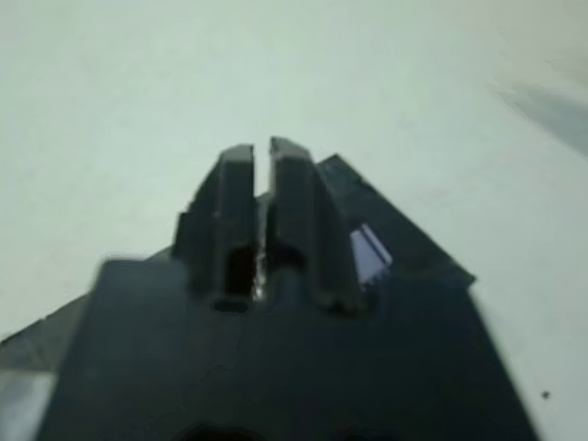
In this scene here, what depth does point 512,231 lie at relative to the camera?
16.7 cm

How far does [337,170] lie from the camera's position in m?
0.165

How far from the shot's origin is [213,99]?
19.5cm

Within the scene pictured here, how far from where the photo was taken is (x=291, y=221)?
70 mm

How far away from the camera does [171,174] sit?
0.167m

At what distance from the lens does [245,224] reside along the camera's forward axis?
0.071 metres

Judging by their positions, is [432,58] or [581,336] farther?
[432,58]

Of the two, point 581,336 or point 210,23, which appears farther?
point 210,23

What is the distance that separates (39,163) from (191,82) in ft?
0.258

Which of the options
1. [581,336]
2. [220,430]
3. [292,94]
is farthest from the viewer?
[292,94]

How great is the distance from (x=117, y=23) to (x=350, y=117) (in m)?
0.143

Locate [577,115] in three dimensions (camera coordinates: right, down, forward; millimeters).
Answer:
(132, -50, 208)

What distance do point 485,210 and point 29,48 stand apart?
0.231 meters

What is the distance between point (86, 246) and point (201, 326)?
0.377 ft

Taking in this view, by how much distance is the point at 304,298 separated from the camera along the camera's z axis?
0.184 feet

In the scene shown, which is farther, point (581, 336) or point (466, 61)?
point (466, 61)

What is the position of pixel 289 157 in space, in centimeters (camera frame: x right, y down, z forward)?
(-0.1, -1.3, 8.5)

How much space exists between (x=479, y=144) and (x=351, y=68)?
72mm

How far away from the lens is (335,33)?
23.1 centimetres

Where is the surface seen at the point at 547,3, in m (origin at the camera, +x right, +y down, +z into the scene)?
(0.154, -0.133, 0.264)

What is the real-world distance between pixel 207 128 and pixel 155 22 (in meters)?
0.093

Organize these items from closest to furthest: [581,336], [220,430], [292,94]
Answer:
[220,430], [581,336], [292,94]

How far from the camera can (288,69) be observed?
8.30 inches
